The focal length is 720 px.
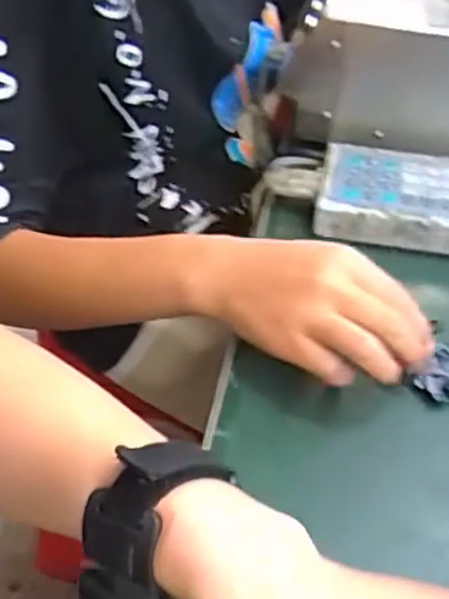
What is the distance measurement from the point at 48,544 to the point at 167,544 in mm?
934

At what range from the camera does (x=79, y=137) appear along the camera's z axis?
67.7cm

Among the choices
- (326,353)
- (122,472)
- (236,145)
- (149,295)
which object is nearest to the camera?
(122,472)

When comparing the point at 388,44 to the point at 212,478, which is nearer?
the point at 212,478

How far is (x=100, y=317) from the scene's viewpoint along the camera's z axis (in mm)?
524

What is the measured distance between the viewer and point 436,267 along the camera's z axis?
54.4 cm

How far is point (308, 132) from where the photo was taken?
62.9 cm

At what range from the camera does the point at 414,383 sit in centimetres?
44.2

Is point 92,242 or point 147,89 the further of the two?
point 147,89

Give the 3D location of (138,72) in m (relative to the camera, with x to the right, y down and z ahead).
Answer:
(-0.074, -0.192, 0.665)

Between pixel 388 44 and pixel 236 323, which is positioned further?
pixel 388 44

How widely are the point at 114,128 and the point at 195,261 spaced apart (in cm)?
26.0

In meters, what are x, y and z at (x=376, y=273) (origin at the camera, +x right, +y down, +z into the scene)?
(0.090, -0.014, 0.432)

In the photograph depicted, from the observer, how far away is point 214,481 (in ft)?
0.88

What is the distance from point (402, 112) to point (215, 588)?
502 mm

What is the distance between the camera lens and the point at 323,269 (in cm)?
42.7

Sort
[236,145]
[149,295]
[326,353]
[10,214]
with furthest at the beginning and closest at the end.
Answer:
[236,145]
[10,214]
[149,295]
[326,353]

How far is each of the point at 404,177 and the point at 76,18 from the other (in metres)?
0.29

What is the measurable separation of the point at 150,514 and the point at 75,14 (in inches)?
18.74

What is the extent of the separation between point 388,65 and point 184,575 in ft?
1.58

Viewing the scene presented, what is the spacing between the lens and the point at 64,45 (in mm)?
621

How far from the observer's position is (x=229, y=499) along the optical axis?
10.43 inches

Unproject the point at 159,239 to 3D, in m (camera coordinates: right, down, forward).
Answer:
(-0.044, -0.038, 0.500)
